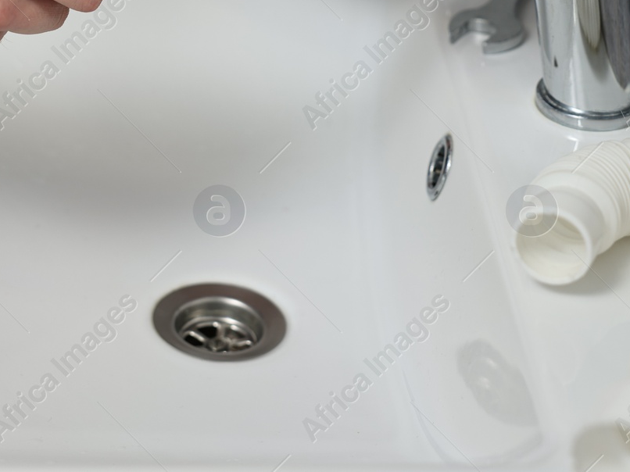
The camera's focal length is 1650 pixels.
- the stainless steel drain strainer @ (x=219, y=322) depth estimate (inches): 31
